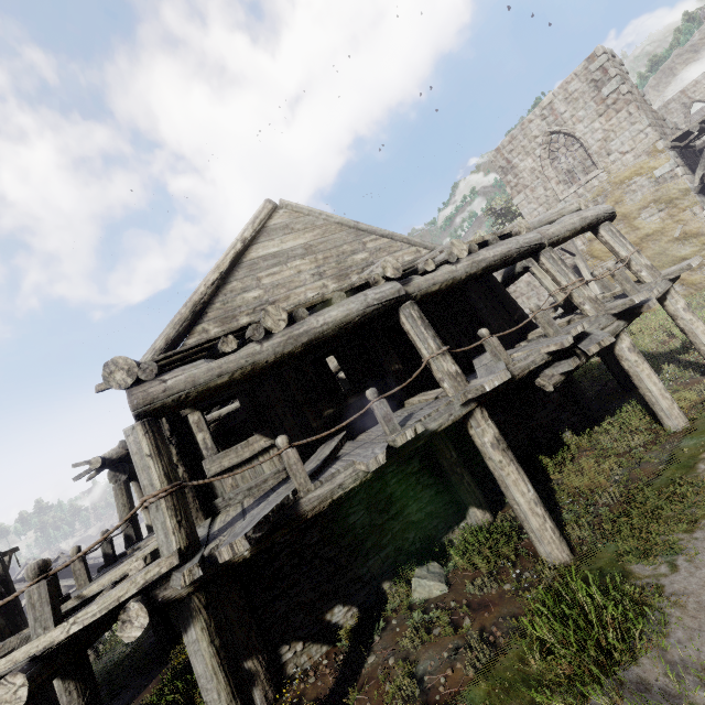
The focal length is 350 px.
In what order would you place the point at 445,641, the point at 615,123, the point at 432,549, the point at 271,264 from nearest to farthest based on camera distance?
the point at 445,641 → the point at 432,549 → the point at 271,264 → the point at 615,123

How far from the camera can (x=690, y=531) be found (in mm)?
4441

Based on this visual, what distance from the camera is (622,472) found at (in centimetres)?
677

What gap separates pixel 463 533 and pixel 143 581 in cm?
533

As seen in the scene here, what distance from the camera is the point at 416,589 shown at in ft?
20.1

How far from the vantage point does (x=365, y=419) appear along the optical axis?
7.51m

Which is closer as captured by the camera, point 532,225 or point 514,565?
point 514,565

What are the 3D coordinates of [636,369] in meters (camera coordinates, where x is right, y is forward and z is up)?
(5.93, 7.37, -0.36)

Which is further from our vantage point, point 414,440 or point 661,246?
point 661,246

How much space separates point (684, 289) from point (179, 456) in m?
20.4

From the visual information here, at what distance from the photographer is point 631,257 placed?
869 cm

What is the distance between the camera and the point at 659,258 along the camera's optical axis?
15734mm

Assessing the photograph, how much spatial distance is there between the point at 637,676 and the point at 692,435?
5.14 metres

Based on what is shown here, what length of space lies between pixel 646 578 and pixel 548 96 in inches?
807

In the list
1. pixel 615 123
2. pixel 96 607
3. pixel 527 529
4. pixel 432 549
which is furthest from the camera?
pixel 615 123

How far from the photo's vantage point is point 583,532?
18.2ft

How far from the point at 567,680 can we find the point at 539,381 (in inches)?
176

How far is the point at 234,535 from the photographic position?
13.0ft

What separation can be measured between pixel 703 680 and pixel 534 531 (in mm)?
2422

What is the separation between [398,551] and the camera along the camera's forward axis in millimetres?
6801

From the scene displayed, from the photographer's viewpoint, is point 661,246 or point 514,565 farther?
point 661,246

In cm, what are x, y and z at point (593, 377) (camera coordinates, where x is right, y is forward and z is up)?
(906, 1327, -93)

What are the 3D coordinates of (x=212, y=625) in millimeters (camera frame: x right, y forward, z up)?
(-1563, 3922, -3033)
